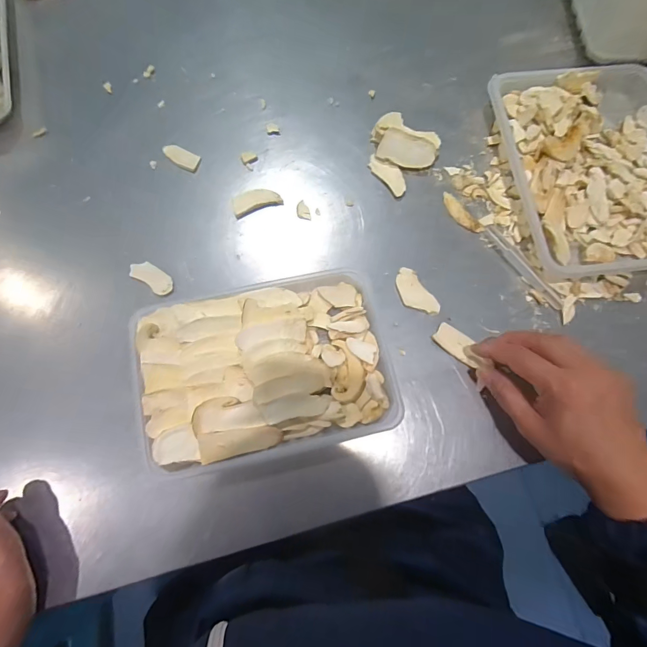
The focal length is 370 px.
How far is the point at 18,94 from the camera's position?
43.1 centimetres

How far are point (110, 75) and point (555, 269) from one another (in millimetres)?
556

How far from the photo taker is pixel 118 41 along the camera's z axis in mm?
461

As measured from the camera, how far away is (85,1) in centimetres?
47.4

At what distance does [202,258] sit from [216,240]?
2.5 cm

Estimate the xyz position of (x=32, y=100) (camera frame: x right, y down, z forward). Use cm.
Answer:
(-34.2, -26.2, 43.3)

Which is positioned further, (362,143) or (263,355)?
(362,143)

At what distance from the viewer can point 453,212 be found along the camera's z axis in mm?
408

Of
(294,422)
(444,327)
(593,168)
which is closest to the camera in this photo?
(294,422)

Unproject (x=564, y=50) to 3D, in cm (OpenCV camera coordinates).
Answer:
(31.4, -35.7, 48.0)

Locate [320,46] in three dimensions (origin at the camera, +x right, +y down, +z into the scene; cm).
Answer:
(-0.4, -35.4, 47.0)

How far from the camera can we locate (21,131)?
1.386 ft

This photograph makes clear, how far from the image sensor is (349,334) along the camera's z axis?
35.8 centimetres

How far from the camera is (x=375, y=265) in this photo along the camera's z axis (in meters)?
0.402

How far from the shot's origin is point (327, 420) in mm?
335

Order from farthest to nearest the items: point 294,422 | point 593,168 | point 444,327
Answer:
point 593,168 → point 444,327 → point 294,422

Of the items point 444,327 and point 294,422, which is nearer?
point 294,422

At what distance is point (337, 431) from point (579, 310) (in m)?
0.281

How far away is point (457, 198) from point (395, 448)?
0.279m

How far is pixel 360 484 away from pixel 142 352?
9.23 inches

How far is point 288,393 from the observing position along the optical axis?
1.080 ft

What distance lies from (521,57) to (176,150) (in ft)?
1.498

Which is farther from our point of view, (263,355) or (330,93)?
(330,93)
